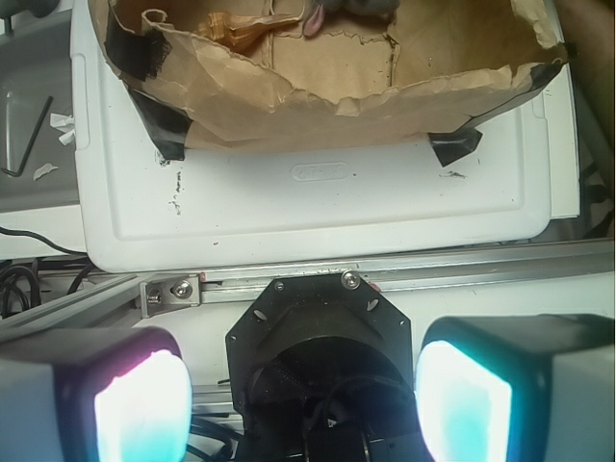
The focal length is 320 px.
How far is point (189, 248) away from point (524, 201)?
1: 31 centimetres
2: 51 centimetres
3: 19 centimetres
1: 31 centimetres
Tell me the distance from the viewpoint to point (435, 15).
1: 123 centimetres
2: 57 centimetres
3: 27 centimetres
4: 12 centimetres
3: 27 centimetres
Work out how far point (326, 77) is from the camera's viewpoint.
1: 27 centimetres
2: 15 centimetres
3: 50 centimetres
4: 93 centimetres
1: 27 centimetres
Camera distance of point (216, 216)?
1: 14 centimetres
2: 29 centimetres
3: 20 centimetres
2: 29 centimetres
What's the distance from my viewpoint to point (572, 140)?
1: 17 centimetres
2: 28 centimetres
2: 28 centimetres
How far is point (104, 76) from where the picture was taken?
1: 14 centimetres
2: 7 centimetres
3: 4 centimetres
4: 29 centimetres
4: 29 centimetres
